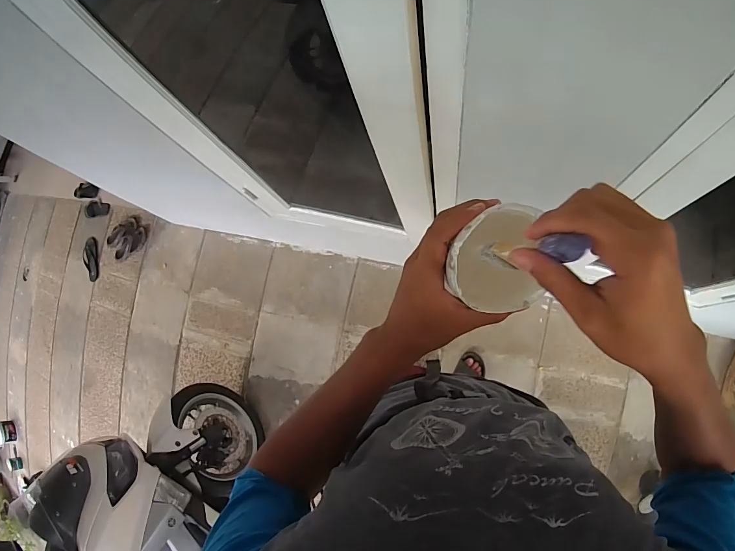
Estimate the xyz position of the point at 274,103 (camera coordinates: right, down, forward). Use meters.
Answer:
(-0.473, -0.813, 1.757)

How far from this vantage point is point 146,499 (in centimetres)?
90.2

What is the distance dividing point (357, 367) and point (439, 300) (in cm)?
11.1

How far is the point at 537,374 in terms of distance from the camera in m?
1.402

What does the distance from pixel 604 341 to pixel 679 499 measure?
0.750 feet

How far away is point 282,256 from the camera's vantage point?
1687 millimetres

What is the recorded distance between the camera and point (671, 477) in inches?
10.72

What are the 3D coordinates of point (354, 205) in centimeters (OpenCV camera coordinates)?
(-6.0, -29.1, 166.1)

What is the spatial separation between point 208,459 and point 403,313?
124.8 cm

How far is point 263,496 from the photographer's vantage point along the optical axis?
0.334 metres

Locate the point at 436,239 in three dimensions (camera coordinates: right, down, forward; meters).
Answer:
(0.056, -0.029, 0.323)

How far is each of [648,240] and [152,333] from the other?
2007 mm

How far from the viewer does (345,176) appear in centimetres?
165.5

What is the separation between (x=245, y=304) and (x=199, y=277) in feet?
0.892

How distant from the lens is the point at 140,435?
1.711 m

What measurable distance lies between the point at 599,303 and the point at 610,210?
5.4cm

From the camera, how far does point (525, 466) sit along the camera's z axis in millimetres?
259

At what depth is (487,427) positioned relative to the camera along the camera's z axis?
33.7 cm
